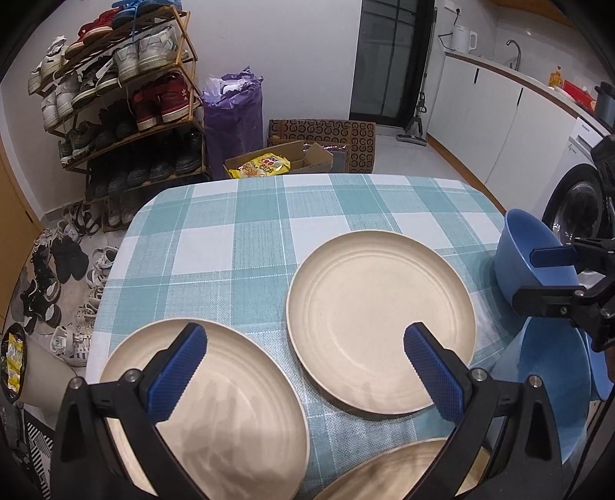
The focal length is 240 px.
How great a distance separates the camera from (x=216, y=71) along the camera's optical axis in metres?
0.678

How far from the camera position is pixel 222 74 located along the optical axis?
2.283 ft

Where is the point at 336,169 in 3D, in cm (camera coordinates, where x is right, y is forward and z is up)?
(13.5, 98.7, 38.1)

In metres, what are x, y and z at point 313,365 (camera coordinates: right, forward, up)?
(0.007, 0.188, -0.095)

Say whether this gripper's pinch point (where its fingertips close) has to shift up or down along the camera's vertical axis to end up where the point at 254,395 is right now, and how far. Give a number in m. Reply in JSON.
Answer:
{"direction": "down", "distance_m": 0.082}

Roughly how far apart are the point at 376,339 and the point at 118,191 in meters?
1.020

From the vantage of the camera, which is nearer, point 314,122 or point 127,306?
point 127,306

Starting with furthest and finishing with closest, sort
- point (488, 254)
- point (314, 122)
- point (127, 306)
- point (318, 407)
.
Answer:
point (314, 122) → point (488, 254) → point (127, 306) → point (318, 407)

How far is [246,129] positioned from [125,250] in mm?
598

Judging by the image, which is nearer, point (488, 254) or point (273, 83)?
point (488, 254)

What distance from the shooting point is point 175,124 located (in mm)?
615

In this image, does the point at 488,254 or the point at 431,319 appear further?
the point at 488,254

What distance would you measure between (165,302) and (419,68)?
201.6cm

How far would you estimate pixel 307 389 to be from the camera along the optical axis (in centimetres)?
18.1

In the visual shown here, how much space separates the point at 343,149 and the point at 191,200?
2.610 feet

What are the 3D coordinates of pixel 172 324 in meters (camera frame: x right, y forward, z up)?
(-0.122, 0.184, -0.062)

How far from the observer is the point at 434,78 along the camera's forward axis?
1.242 m

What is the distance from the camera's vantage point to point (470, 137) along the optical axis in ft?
3.859

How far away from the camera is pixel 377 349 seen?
20.6 cm

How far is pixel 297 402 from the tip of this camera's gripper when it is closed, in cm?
7.6

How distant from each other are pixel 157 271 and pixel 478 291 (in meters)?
0.412

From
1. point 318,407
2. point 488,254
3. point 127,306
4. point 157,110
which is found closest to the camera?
point 318,407

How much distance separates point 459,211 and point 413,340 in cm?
36.0

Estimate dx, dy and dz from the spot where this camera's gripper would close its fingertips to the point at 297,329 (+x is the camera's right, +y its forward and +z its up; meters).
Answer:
(-0.007, 0.070, -0.030)

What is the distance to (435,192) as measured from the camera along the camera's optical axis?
0.382 meters

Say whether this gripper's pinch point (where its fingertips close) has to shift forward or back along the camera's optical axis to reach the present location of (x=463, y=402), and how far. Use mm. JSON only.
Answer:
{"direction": "back", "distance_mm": 78}

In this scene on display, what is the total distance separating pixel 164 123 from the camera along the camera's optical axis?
60.6cm
